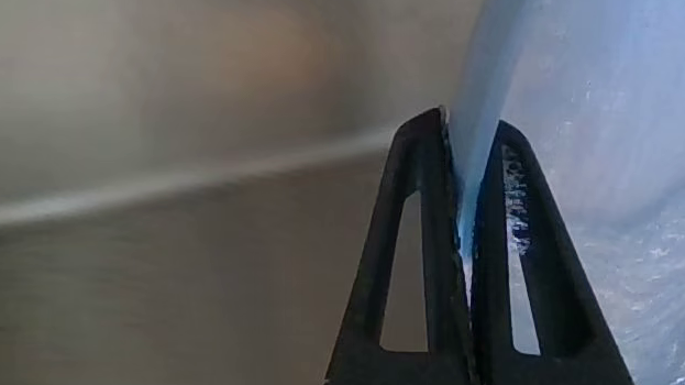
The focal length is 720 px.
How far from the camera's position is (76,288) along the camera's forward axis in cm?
33.9

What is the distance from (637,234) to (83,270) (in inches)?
10.42

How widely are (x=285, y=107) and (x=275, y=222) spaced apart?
72mm

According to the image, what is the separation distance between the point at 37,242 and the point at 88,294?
0.06 metres

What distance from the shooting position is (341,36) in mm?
404

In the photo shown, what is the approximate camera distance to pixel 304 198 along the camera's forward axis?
0.39m

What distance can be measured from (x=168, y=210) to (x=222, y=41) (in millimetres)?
95

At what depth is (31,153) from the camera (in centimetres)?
37.2

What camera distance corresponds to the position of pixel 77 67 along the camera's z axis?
0.36m

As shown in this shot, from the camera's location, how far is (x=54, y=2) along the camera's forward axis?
347 mm

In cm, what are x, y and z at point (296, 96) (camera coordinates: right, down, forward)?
(-2.5, -5.5, 40.8)

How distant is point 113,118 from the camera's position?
38.0cm

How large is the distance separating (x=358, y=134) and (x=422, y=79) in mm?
53

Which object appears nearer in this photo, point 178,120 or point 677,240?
point 677,240

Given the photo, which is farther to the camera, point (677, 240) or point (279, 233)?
point (279, 233)

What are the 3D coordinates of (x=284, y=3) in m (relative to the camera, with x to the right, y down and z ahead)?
(-0.031, -0.103, 0.386)

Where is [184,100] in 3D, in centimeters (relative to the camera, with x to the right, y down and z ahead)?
(-8.5, -5.0, 38.9)

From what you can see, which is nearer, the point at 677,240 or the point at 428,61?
the point at 677,240

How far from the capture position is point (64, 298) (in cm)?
33.4

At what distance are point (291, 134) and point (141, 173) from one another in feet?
0.28

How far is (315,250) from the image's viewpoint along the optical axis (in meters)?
0.36
